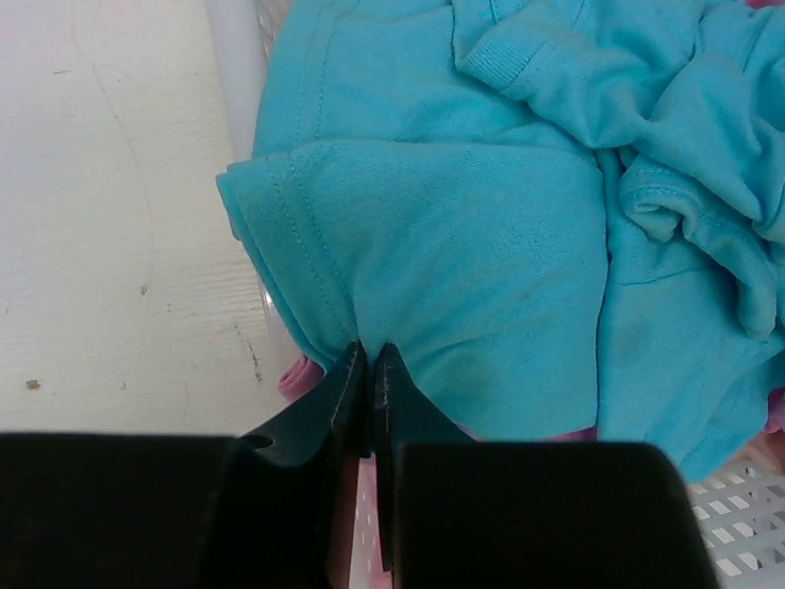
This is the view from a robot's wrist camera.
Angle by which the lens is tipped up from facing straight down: 7°
